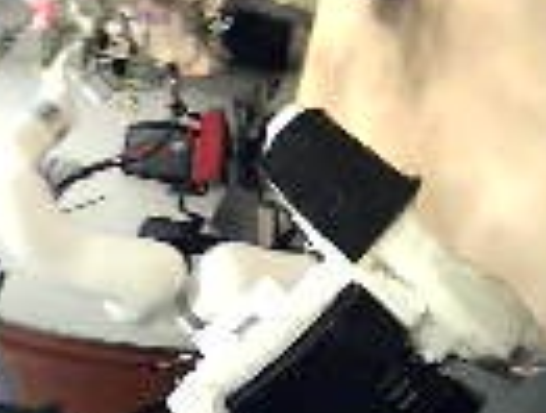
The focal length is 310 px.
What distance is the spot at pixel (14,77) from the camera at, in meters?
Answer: approximately 1.750 meters
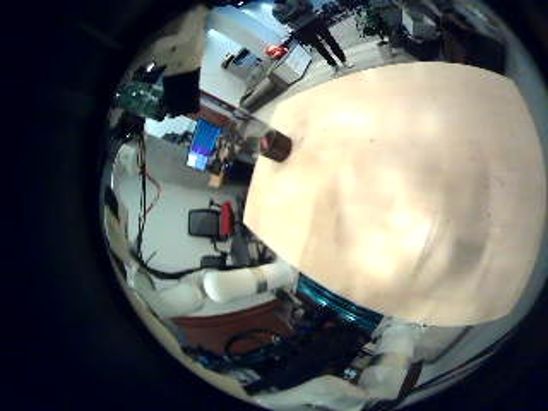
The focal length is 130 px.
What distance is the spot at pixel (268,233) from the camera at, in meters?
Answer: approximately 0.480 meters
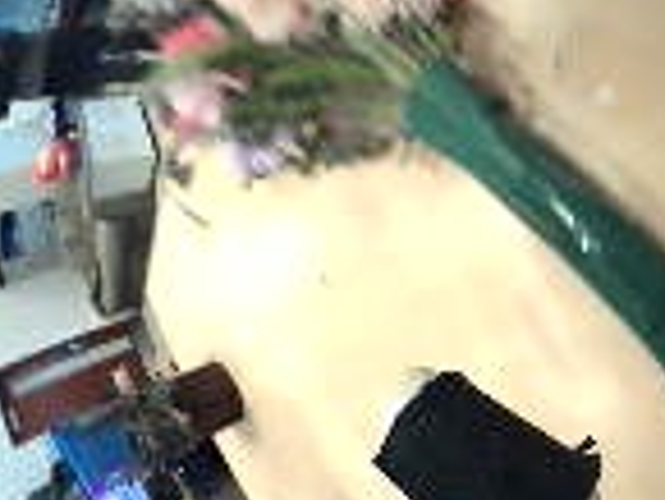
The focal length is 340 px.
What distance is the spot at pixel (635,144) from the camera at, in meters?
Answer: approximately 0.138 meters
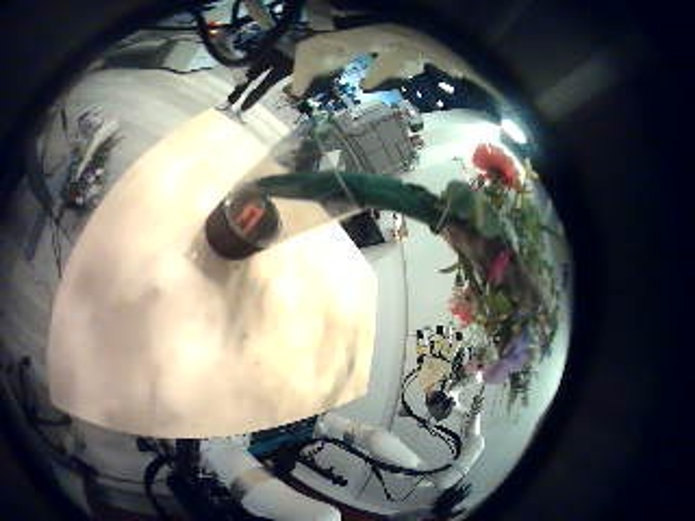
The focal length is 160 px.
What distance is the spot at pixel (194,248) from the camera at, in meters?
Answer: approximately 0.258 meters
